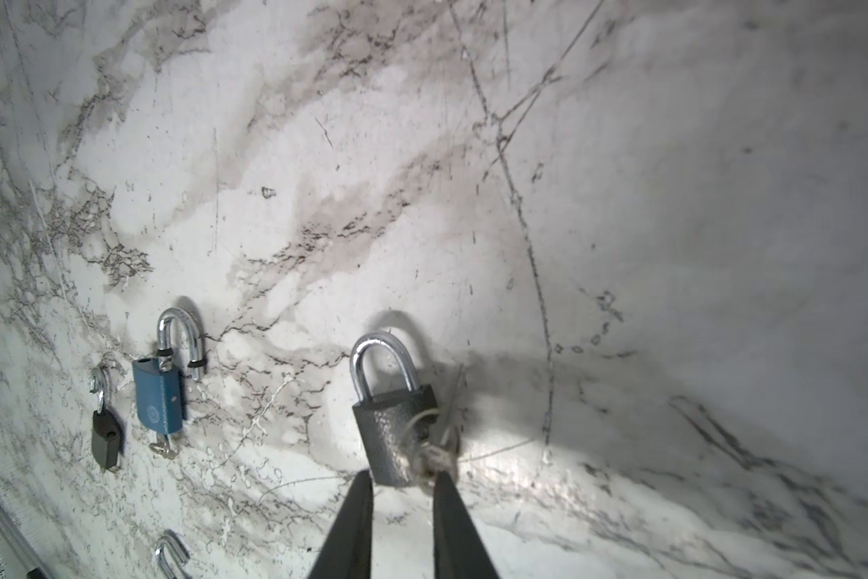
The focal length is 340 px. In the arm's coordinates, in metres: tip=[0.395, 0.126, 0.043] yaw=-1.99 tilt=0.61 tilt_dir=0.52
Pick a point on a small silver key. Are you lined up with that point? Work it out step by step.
Small silver key: pixel (434, 453)
Where the gripper would land, going straight down: (429, 458)
Gap right in the image ≈ 0.001 m
Gap up in the image ≈ 0.002 m
Image right, in the arm's axes = (cos(yaw), sin(yaw)) = (cos(-1.99), sin(-1.99)) = (-0.407, -0.913)
Image up, in the arm's axes = (-sin(yaw), cos(yaw)) = (0.913, -0.407)
Move = gap right × image right + gap up × image up = 0.001 × (-0.407, -0.913) + 0.002 × (0.913, -0.407) = (0.001, -0.002) m
New position = tip + move = (0.395, 0.126) + (0.001, -0.002) = (0.396, 0.124) m
Length of the move = √(0.001² + (-0.002)²) = 0.002 m
Lined up (within 0.02 m)? 0.002 < 0.02, so yes
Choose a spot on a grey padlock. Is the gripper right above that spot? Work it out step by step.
Grey padlock: pixel (393, 437)
Where the gripper would land, going straight down: (429, 458)
Gap right in the image ≈ -0.013 m
Gap up in the image ≈ 0.003 m
Image right, in the arm's axes = (cos(yaw), sin(yaw)) = (cos(-1.99), sin(-1.99)) = (-0.407, -0.913)
Image up, in the arm's axes = (-sin(yaw), cos(yaw)) = (0.913, -0.407)
Move = gap right × image right + gap up × image up = -0.013 × (-0.407, -0.913) + 0.003 × (0.913, -0.407) = (0.008, 0.011) m
New position = tip + move = (0.395, 0.126) + (0.008, 0.011) = (0.403, 0.137) m
Length of the move = √(0.008² + 0.011²) = 0.014 m
Lined up (within 0.02 m)? 0.014 < 0.02, so yes
